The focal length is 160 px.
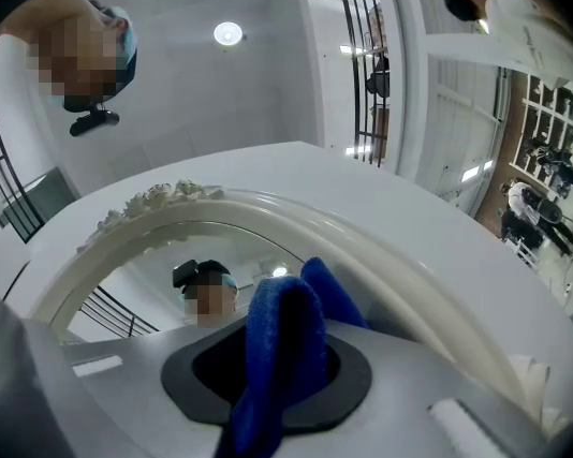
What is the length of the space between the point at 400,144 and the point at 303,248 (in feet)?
8.117

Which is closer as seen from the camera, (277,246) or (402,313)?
(402,313)

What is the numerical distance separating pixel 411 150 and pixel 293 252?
7.976 feet

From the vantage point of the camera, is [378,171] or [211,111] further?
[211,111]

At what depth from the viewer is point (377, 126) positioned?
2215 mm

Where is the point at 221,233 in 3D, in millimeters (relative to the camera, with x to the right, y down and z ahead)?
(-96, 7, 229)

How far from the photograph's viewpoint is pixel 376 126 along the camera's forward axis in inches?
87.27

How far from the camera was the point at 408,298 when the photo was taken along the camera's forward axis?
0.082 metres

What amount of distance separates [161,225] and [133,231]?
5.6 cm

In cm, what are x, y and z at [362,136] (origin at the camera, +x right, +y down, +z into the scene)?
(139.1, -165.1, 260.5)

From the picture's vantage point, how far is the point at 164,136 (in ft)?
7.565

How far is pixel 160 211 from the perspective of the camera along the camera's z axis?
22.2cm

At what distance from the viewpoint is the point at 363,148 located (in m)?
2.618

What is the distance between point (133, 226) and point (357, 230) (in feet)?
1.091

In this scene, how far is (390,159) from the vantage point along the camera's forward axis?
200.3cm

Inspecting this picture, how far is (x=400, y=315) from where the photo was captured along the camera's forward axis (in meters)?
0.081

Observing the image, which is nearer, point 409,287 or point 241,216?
point 409,287
